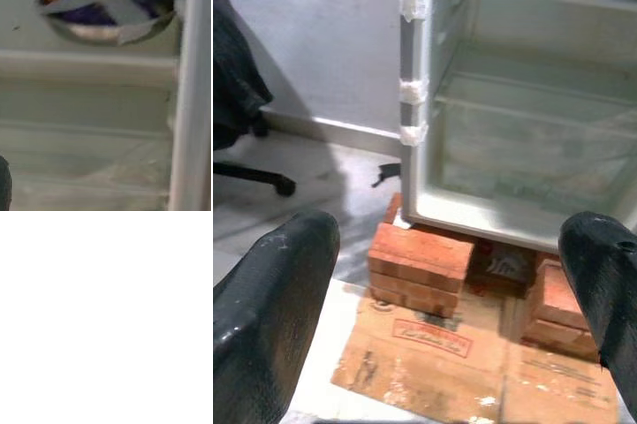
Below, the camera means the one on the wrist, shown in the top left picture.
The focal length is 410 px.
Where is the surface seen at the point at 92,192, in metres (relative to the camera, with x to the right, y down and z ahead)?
(-0.017, 0.116, 0.527)

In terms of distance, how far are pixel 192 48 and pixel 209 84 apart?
30mm

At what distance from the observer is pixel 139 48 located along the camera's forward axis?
0.404 m

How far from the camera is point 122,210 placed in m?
0.535

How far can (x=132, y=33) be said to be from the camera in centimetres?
39.7

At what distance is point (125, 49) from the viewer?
0.404m

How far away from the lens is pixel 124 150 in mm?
614

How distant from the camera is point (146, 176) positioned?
51.1cm

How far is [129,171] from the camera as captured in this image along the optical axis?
0.514 m

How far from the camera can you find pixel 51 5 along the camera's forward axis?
439 millimetres

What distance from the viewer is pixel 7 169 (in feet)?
0.318

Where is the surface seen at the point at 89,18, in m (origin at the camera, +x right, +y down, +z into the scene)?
(-0.016, -0.085, 0.410)

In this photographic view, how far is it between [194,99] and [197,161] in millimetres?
52

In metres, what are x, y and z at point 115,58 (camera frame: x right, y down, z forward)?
(0.010, -0.045, 0.402)
